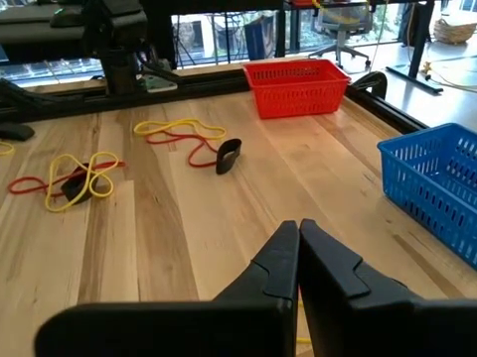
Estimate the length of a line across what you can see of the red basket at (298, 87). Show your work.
Real size ≈ 13.9 cm
Opposite edges: (253, 91), (345, 85)
Apparent size = √((345 - 253)² + (91 - 85)²) = 92 px
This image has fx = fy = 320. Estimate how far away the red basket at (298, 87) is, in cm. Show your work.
Distance = focal length · real size / apparent size = 320 · 13.9 / 92 = 48.3 cm
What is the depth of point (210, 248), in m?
0.29
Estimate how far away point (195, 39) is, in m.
3.23
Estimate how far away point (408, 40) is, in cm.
346.0
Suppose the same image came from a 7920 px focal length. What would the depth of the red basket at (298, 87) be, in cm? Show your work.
Distance = focal length · real size / apparent size = 7920 · 13.9 / 92 = 1196.6 cm
